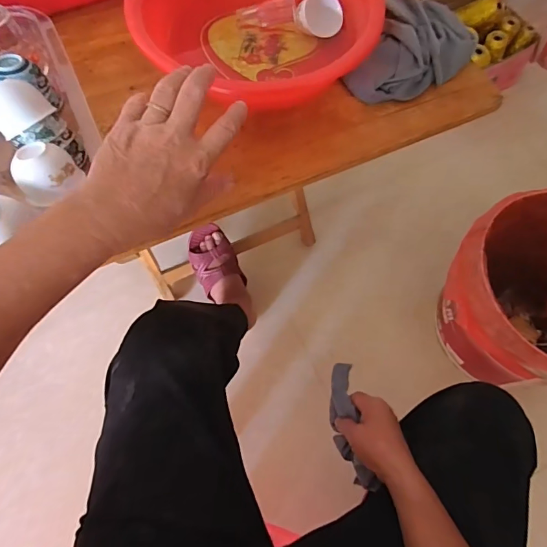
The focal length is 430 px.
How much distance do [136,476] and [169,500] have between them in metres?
0.039

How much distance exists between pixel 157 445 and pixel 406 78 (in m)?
0.479

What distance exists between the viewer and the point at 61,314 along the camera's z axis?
3.260ft

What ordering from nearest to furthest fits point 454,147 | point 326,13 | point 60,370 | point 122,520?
point 122,520 → point 326,13 → point 60,370 → point 454,147

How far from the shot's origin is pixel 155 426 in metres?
0.460

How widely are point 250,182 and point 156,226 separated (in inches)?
6.20

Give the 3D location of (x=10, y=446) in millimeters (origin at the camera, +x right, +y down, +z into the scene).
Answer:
(-494, 322, 891)

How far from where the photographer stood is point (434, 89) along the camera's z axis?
0.491 m

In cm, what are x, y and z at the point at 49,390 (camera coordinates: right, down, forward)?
(-44.7, 22.9, 93.0)

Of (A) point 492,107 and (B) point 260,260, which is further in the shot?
(B) point 260,260

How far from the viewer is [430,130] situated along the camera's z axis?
472mm

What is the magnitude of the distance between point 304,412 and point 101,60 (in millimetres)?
677

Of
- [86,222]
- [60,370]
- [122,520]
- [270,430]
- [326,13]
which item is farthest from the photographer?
[60,370]

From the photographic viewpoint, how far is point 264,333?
0.956m

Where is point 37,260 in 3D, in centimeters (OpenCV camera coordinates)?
(-14.5, -1.0, 28.0)

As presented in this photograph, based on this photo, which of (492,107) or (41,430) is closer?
(492,107)

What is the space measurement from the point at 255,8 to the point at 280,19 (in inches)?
1.23

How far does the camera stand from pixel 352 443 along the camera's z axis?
19.94 inches

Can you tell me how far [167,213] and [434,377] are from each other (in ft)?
2.482

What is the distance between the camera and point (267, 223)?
1.036 meters

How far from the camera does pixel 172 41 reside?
0.472 m

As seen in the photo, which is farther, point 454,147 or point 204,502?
point 454,147

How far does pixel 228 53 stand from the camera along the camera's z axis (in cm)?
49.4
